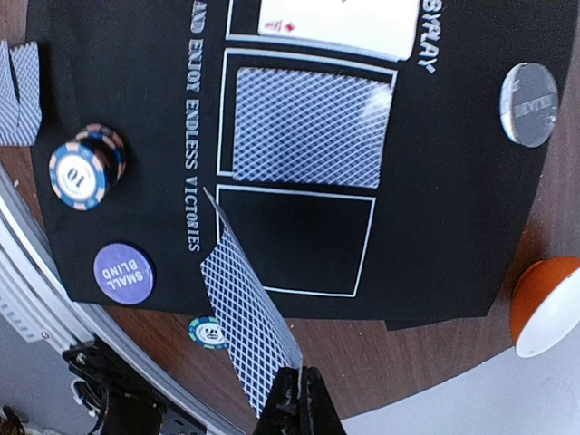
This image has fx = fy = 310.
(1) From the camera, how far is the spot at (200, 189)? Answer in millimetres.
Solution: Roughly 179 mm
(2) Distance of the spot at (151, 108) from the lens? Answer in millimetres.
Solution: Roughly 154 mm
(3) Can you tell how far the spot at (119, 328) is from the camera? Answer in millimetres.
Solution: Roughly 232 mm
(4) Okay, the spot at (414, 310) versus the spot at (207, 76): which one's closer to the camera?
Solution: The spot at (207, 76)
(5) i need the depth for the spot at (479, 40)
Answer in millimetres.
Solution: Roughly 147 mm
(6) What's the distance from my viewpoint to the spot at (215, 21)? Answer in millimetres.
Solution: Roughly 137 mm
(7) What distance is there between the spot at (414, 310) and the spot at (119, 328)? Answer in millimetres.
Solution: Roughly 253 mm
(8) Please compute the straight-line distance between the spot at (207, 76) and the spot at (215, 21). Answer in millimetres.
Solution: Roughly 31 mm
